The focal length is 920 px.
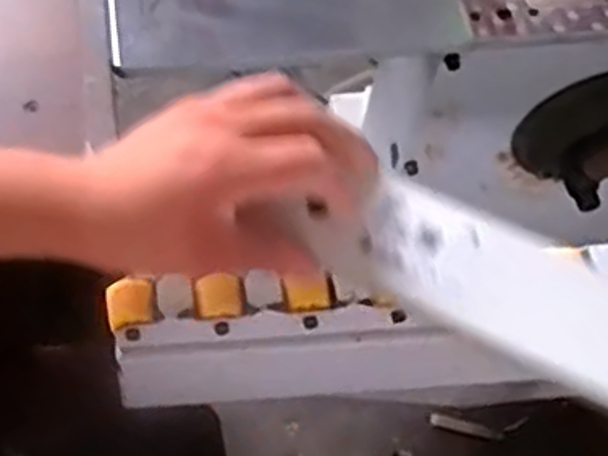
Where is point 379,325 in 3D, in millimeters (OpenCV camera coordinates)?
(41, 55, 534)

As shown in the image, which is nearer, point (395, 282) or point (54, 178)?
point (54, 178)

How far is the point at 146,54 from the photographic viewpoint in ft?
1.987

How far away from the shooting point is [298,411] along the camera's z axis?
4.616ft

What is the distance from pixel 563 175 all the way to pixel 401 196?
1.061ft

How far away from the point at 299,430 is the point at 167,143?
101.4 centimetres

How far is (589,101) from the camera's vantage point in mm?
719

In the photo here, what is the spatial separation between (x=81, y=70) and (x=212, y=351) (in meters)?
0.208

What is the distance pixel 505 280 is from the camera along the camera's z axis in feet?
1.677

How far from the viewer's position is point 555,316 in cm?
50.4

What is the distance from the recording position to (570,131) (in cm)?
72.2

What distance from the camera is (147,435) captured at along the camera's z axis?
69.2cm

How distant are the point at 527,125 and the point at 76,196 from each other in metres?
0.422

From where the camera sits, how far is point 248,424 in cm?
131.1

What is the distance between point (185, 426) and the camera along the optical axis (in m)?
0.712

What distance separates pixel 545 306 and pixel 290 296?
0.133 metres

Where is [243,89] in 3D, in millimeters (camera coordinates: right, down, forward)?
(-33, -73, 480)

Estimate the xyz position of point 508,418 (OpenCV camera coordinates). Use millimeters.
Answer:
(288, 273, 1389)

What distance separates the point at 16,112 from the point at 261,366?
225 millimetres
